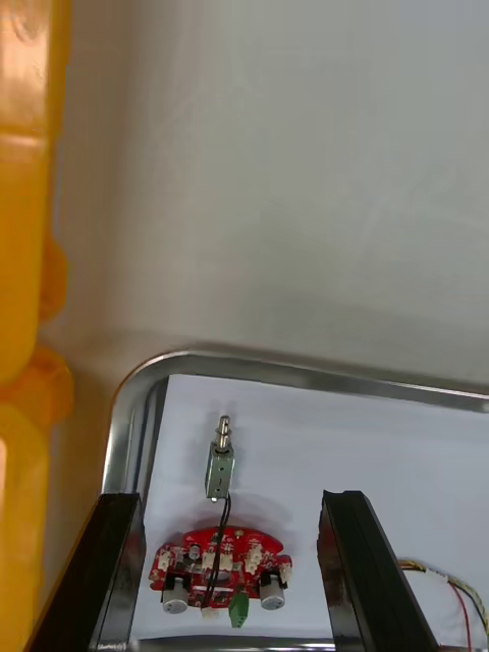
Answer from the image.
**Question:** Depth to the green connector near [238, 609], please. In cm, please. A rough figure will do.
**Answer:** Looks like 27 cm.

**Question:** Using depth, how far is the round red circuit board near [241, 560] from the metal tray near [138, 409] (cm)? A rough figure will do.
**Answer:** approx 14 cm

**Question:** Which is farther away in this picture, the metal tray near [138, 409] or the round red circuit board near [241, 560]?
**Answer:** The round red circuit board is deeper.

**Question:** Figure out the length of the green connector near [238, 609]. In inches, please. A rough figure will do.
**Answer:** Around 1 in long.

